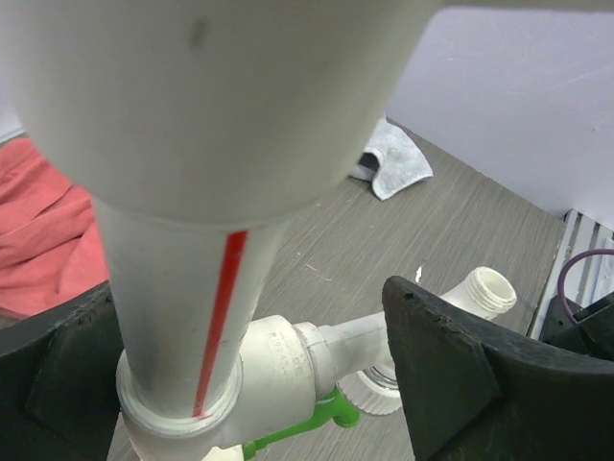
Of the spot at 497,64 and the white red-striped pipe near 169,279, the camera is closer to the white red-striped pipe near 169,279.
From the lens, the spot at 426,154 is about 0.73 meters away.
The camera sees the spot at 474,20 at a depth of 0.64 meters.
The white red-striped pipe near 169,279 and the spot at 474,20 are 0.71 meters apart.
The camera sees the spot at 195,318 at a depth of 0.07 meters.
